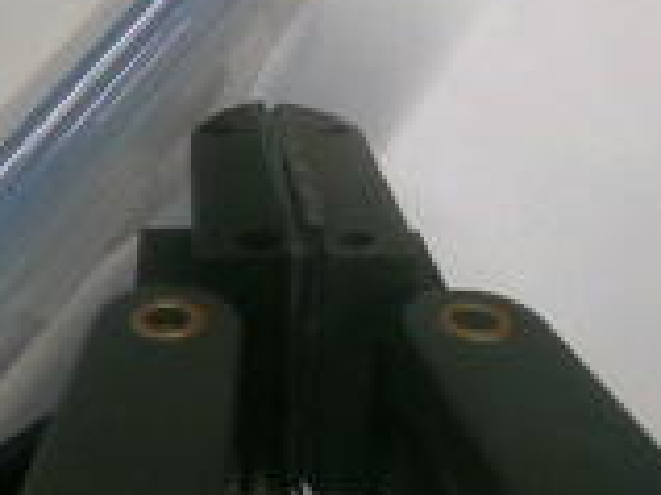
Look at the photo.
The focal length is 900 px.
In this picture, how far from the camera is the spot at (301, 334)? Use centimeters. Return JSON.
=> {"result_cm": 8.6}
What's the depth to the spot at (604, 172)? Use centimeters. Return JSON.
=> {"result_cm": 15.6}
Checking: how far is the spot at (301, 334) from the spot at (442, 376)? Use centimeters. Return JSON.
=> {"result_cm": 1.8}
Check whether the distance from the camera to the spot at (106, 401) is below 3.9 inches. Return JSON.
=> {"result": true}
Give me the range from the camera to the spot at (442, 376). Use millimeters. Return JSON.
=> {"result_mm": 72}
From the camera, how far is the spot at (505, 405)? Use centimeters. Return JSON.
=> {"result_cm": 6.9}
